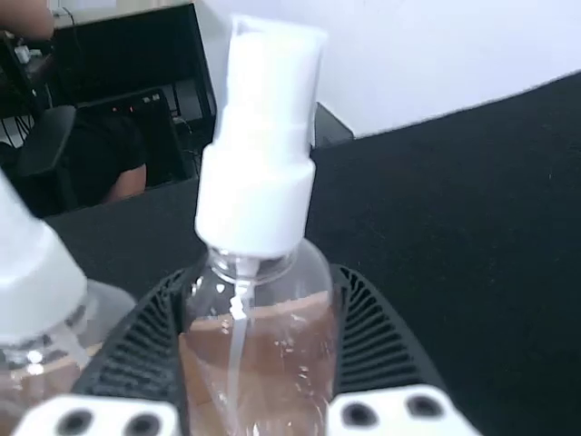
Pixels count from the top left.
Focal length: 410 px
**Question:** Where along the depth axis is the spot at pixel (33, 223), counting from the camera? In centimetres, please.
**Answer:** 8.4

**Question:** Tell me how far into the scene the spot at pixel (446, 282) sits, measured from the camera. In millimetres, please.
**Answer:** 201

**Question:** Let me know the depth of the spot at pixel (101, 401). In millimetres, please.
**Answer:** 76

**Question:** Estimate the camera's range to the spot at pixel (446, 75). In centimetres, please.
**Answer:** 60.1

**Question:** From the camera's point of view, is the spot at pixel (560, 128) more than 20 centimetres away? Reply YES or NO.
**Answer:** YES

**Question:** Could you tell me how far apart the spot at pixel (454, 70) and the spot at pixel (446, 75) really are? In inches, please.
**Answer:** 0.8

